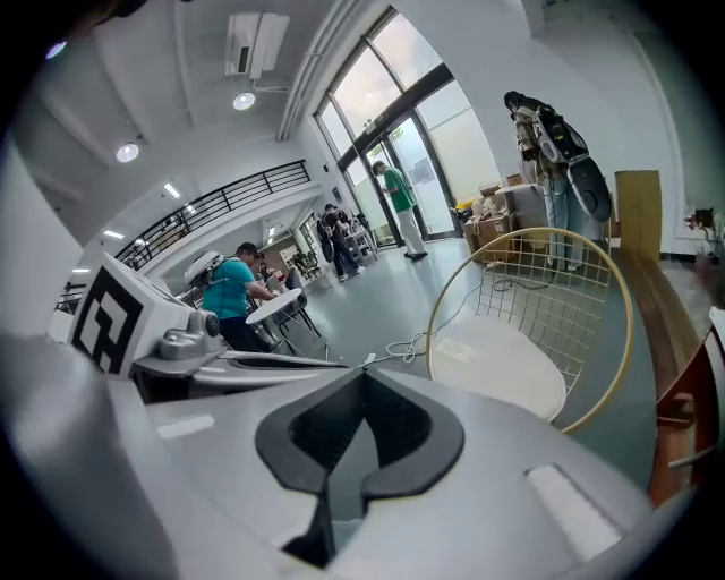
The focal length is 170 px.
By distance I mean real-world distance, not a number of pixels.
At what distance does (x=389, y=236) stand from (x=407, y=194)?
6.435 ft

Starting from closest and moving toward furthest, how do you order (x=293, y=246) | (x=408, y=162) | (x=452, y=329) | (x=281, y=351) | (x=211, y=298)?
(x=452, y=329) < (x=211, y=298) < (x=281, y=351) < (x=408, y=162) < (x=293, y=246)

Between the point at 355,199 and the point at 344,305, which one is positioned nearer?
the point at 344,305

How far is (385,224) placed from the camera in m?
4.104

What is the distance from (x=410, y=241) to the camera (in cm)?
265.5

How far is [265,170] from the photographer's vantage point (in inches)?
162.51

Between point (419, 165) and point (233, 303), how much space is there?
3.441 m

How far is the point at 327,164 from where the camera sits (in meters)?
3.938

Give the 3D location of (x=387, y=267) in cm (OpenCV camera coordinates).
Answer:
(41.6, -35.1, 298.7)

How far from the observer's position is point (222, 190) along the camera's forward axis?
3.593 meters

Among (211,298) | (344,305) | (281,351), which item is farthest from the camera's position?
(344,305)

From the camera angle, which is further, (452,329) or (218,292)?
(218,292)

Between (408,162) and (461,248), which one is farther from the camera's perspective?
(408,162)

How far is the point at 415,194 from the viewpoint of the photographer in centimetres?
305.0

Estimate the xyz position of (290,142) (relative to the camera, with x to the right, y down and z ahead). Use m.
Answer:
(-2.441, -4.825, 4.410)

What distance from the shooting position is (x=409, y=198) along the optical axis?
2303mm

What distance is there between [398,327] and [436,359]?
0.986 m

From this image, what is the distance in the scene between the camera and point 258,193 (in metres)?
4.120

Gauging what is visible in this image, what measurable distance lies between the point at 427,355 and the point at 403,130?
3663mm

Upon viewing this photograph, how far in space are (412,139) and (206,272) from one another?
354.1cm

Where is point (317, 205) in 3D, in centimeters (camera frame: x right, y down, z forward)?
(-158.5, -280.0, 540.9)

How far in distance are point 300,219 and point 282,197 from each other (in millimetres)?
1714

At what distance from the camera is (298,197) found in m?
4.564
